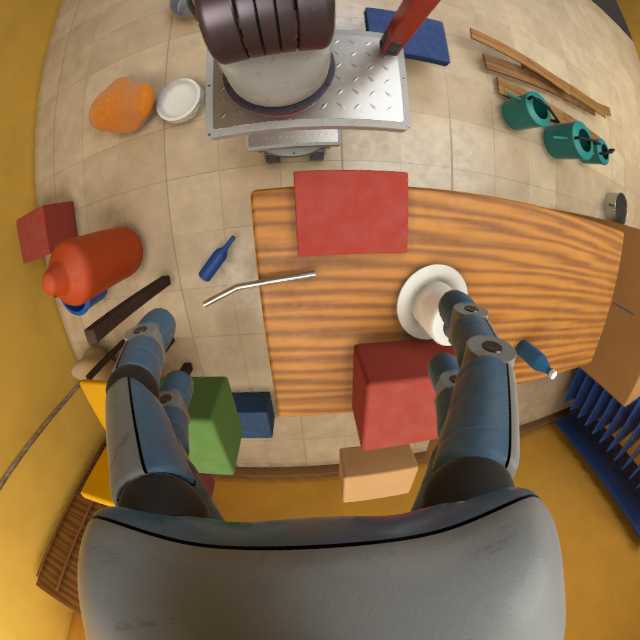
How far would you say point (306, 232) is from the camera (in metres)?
0.633

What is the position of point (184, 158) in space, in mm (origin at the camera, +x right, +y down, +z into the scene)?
(-727, -866, 1170)

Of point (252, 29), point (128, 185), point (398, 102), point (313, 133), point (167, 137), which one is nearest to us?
point (252, 29)

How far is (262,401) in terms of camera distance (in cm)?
170.1

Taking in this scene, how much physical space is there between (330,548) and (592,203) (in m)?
2.797

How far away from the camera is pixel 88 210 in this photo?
1.200 m

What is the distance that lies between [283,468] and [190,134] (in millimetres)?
2545

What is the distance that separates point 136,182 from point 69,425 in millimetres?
1869

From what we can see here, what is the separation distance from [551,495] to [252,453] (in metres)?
2.757

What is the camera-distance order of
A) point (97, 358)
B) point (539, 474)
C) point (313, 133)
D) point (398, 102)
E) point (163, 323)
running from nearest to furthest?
point (163, 323)
point (398, 102)
point (313, 133)
point (97, 358)
point (539, 474)

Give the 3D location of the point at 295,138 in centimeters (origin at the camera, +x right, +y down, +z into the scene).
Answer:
(-10.1, -74.7, 95.6)

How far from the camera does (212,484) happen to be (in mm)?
1015

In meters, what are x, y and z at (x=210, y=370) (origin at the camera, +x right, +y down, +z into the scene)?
(-0.732, 0.338, 1.715)

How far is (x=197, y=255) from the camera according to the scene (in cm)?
140.2

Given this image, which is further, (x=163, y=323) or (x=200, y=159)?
(x=200, y=159)

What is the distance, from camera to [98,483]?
38.56 inches

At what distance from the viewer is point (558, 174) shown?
1.247 m

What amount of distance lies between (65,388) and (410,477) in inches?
94.25

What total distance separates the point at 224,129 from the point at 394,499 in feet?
8.032

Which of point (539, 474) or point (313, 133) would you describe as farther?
point (539, 474)

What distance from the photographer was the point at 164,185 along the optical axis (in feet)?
3.996

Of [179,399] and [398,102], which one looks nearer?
[179,399]

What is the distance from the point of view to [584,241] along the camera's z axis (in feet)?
2.236
